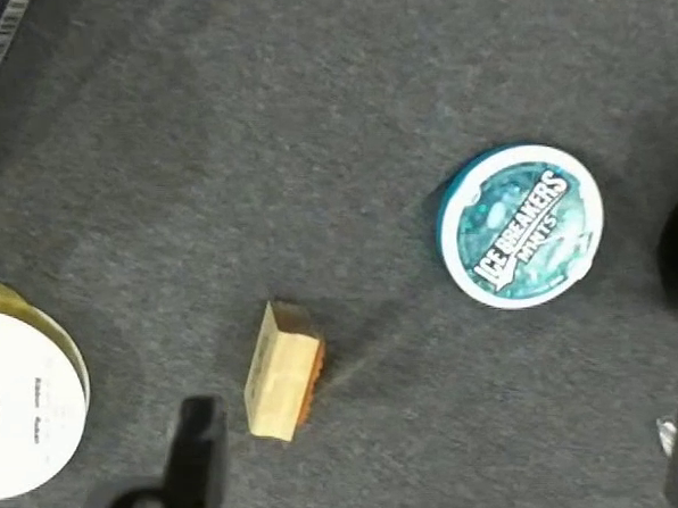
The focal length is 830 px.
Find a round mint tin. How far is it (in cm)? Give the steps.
Position in the image: (521, 216)
Edge pixels: (438, 226), (602, 226)
Span in the image = 602 - 438 = 164 px
True span ≈ 7.9 cm
Depth = focal length · true span / span in the image = 830 · 7.9 / 164 = 40.0 cm
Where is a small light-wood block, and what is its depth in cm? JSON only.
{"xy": [288, 344], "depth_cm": 36.5}
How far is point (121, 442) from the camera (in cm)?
42.9
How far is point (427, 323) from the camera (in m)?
0.422
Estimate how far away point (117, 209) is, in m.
0.386
